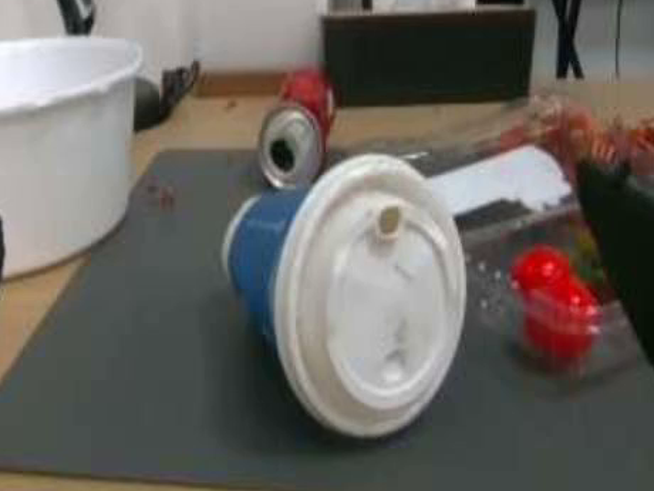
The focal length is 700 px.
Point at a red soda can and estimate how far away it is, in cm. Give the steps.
Pixel: (292, 150)
Edges: (264, 121), (328, 136)
Apparent size = √((328 - 264)² + (136 - 121)²) = 66 px
Real size ≈ 5.1 cm
Depth = focal length × real size / apparent size = 700 × 5.1 / 66 = 54.1 cm
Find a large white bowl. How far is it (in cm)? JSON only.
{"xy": [16, 128], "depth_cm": 41.2}
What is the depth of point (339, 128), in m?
0.71
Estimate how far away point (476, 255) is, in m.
0.39
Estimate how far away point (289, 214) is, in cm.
31.8
